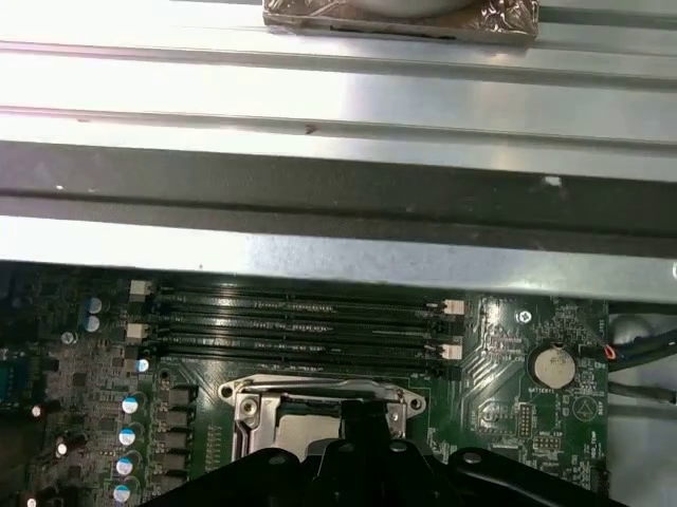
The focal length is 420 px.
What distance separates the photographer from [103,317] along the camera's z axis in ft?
0.688

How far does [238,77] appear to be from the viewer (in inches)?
9.68

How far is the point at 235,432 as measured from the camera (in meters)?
0.201

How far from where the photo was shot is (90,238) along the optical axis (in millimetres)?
64

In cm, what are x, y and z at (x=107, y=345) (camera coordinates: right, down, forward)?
(-11.5, 4.4, 20.9)

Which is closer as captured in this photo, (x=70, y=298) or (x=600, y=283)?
(x=600, y=283)

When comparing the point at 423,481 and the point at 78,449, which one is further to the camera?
the point at 78,449

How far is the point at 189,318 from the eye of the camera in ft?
0.687

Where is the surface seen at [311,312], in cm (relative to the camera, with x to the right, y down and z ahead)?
(-1.2, 2.7, 21.0)

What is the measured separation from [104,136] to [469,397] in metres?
0.247

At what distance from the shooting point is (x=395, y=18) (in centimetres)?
24.0

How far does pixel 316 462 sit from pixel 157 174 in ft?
0.285

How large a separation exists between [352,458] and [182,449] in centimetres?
13.2

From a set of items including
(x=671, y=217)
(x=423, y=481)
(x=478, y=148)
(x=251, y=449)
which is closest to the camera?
(x=671, y=217)

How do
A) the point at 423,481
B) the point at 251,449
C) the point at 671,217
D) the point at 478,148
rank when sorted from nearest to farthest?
the point at 671,217
the point at 423,481
the point at 251,449
the point at 478,148

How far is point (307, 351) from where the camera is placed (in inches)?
8.22

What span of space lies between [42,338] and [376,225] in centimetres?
21.7

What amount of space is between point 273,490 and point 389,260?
69 mm

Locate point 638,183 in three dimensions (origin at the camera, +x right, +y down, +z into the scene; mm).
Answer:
(46, -11, 63)

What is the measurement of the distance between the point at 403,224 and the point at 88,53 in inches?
10.54

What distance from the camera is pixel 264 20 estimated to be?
9.60 inches

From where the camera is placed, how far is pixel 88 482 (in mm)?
204
